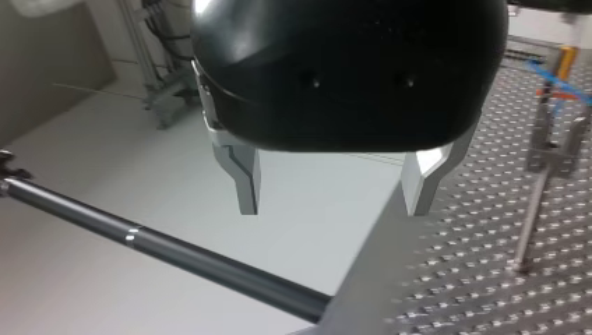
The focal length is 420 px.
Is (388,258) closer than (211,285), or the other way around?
(388,258)

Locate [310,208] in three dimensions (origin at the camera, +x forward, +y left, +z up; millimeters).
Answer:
(1518, -39, -113)

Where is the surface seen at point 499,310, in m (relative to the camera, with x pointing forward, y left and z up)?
(0.337, -0.158, -0.106)

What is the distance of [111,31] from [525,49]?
2246mm

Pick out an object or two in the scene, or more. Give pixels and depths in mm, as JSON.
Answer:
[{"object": "dark post", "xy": [173, 254], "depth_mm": 465}]

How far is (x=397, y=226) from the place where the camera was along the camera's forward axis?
42.1 cm

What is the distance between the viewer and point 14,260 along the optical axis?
4.838 feet

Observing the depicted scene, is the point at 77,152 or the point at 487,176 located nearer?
the point at 487,176

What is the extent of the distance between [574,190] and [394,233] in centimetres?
19.5

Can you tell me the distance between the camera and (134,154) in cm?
192.2

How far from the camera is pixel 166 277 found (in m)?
1.349

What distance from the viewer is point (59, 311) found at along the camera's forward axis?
128.3 cm

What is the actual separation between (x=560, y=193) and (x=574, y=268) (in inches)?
4.00

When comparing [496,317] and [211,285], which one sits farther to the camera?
[211,285]

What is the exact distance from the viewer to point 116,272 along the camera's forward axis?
138.5cm

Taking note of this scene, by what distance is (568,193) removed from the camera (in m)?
0.434

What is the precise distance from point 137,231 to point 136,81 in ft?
7.353

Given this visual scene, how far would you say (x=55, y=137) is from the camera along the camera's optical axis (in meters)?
2.126
